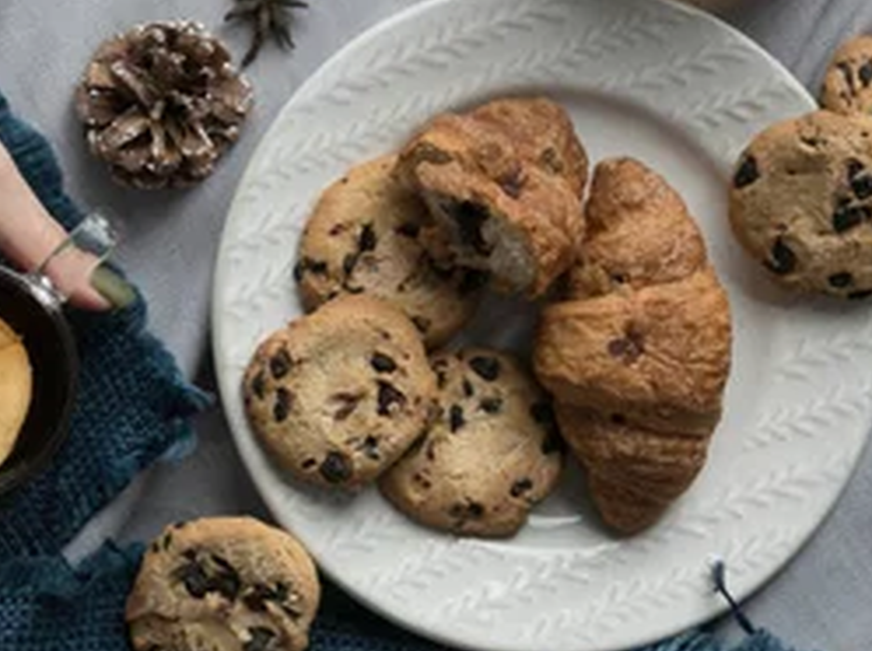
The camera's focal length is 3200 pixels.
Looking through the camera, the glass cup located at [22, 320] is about 41 inches away.
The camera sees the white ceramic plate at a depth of 43 inches.
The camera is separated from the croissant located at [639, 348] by 41 inches.
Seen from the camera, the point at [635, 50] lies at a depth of 43 inches.
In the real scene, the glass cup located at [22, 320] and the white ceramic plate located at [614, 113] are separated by 9 inches, point to point.
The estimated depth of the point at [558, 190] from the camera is 42 inches.
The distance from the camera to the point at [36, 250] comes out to 41 inches.
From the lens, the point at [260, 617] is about 41 inches away.
